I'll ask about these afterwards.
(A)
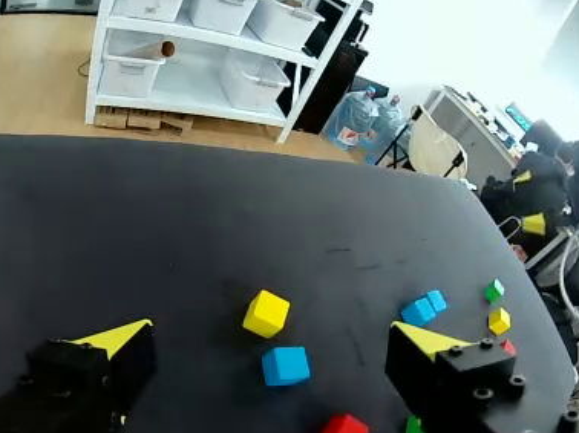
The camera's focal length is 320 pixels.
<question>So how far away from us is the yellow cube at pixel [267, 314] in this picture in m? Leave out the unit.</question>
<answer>0.28</answer>
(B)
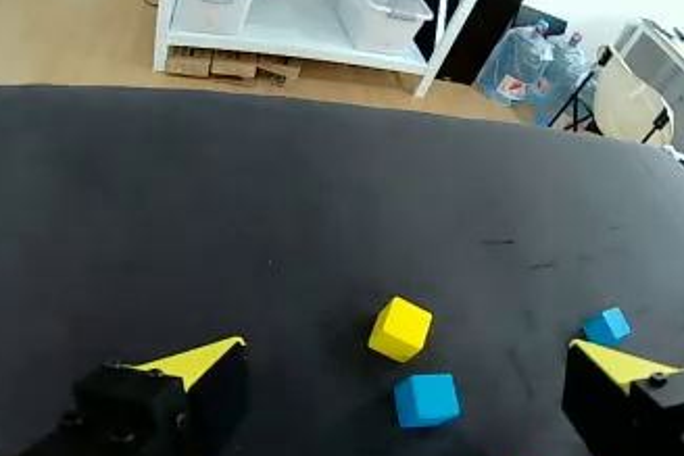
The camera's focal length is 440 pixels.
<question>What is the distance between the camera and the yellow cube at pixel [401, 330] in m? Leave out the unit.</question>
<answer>0.28</answer>
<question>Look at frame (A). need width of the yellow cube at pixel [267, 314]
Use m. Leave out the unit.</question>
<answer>0.04</answer>
